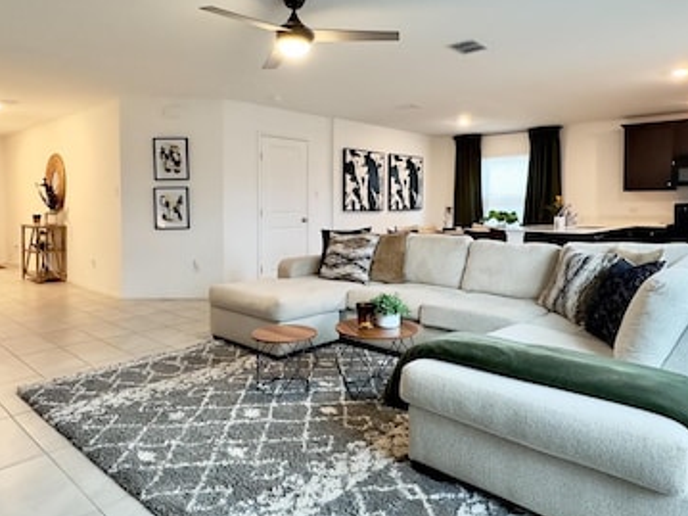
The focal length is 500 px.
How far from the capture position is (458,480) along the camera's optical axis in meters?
2.15

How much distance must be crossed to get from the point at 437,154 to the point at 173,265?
18.3 ft

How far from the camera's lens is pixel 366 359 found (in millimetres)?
3777

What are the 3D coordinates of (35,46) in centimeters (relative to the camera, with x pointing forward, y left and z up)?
(395, 248, 171)

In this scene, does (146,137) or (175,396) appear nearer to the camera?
(175,396)

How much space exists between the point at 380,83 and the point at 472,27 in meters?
1.79

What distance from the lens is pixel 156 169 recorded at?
6.06 metres

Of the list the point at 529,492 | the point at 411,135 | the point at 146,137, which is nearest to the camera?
the point at 529,492

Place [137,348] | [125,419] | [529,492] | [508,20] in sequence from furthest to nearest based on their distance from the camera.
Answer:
[137,348] > [508,20] > [125,419] > [529,492]

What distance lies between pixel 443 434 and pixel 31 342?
3.73m

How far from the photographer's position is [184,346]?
4.12 meters

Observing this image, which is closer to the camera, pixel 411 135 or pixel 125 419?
pixel 125 419

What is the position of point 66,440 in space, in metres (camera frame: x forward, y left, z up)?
(2.59, 1.38, -0.89)

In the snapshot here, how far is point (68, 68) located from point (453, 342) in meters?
4.38

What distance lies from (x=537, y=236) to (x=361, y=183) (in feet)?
9.38

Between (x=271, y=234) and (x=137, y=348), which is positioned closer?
(x=137, y=348)

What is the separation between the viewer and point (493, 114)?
697 centimetres

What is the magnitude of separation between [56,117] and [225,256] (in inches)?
141

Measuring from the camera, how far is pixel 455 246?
4.39 metres

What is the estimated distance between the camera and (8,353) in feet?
13.1

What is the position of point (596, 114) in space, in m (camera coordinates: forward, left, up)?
(6.83, -3.55, 2.04)

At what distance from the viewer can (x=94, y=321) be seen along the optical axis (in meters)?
5.05

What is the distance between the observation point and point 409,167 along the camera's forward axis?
30.1ft
